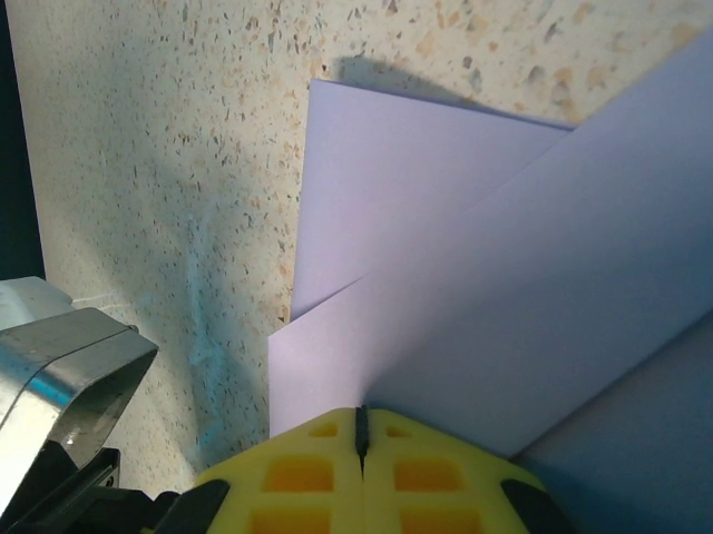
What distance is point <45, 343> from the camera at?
That's 3.9 inches.

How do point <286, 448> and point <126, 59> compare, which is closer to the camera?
Point <286, 448>, it seems.

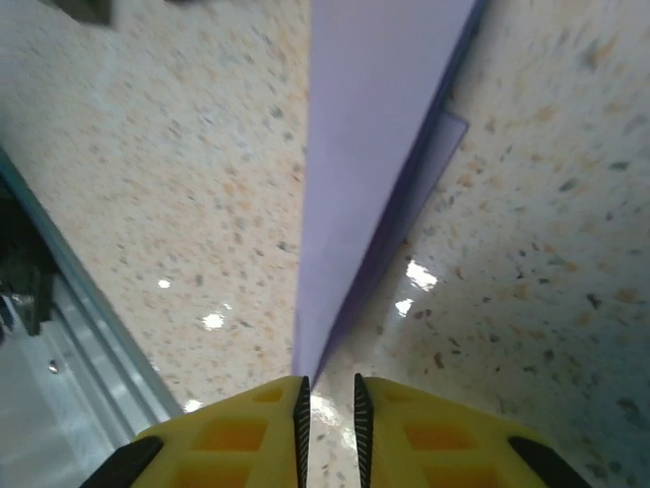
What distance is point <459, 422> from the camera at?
That's 2.7 inches.

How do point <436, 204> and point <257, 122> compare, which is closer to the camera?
Point <436, 204>, it seems.

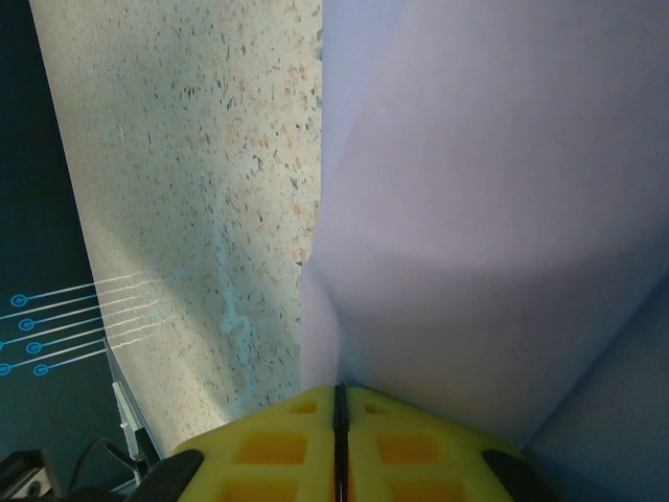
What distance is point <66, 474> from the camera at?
That's 25.6 inches.

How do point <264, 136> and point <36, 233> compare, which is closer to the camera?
Point <264, 136>, it seems.

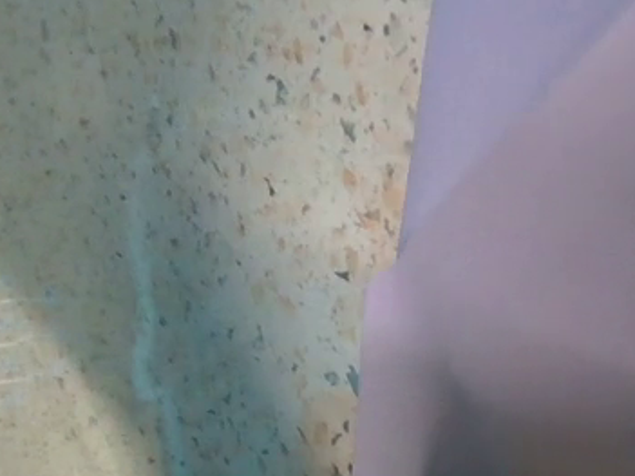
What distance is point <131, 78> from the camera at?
That's 6.1 inches.

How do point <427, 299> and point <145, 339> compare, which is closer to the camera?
Point <427, 299>, it seems.

